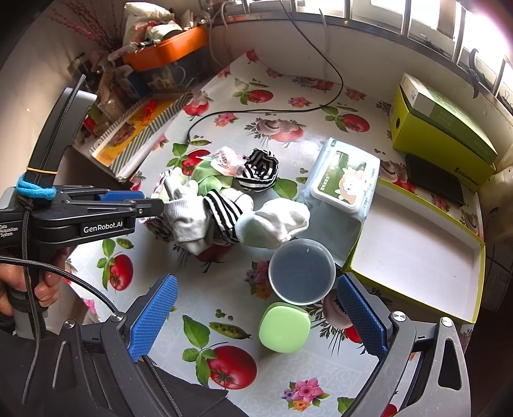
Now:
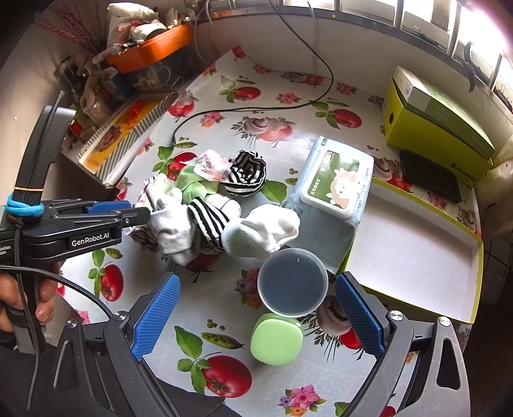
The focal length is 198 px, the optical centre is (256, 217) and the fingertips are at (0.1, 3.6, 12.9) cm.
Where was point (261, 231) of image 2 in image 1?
[274, 221]
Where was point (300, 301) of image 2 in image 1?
[308, 289]
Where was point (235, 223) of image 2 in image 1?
[248, 214]
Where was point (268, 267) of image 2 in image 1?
[279, 256]
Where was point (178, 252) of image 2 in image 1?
[192, 240]
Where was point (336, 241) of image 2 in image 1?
[343, 235]
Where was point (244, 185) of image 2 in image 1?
[258, 181]
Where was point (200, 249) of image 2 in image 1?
[213, 240]
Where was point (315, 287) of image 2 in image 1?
[323, 276]
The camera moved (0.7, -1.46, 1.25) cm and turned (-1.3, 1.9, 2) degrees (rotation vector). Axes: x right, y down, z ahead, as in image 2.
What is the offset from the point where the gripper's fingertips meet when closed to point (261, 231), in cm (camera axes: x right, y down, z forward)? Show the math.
In image 1: (274, 221)
Lens distortion: small
With the camera's turn undone = (274, 221) rotated by (1.3, -1.9, -2) degrees = (267, 216)
Disparity in y = 216 - 231 = -15 px
Pixels from centre = 216 - 217 = -1 px
Depth = (focal length × move down - pixels from centre × move ahead) / disparity = (198 × (-1.46) - (-1) × 1.25) / (-15) = (-289.08 - (-1.25)) / (-15) = -287.83 / (-15) = 19.2 cm
Right of the camera = (x - centre x) × depth / focal length = (261 - 256) × 19.2 / 198 = 0.5 cm
Down from the camera = (y - centre y) × depth / focal length = (231 - 217) × 19.2 / 198 = 1.4 cm
Offset = (right, down, depth) - fingertips = (0.5, 1.4, 19.2) - (0.1, 3.6, 12.9) = (0.4, -2.2, 6.3) cm
Would the fingertips close on that exact spot? no
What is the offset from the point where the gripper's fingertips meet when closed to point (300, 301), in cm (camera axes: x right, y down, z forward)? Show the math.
In image 1: (308, 289)
Lens distortion: too large to triangulate
Estimated depth ≈ 17.6 cm
Right of the camera ≈ 4.3 cm
Down from the camera ≈ 8.0 cm
Offset = (right, down, depth) - fingertips = (4.3, 8.0, 17.6) - (0.1, 3.6, 12.9) = (4.2, 4.4, 4.7) cm
Would the fingertips close on that exact spot? no
